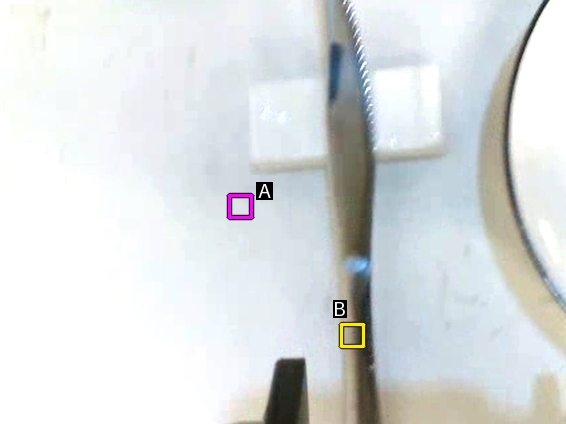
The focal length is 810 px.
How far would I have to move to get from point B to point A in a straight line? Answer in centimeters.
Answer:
about 6.8 centimetres
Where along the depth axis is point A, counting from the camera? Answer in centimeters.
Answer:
about 32.5 centimetres
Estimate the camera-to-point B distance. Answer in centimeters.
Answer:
about 30.5 centimetres
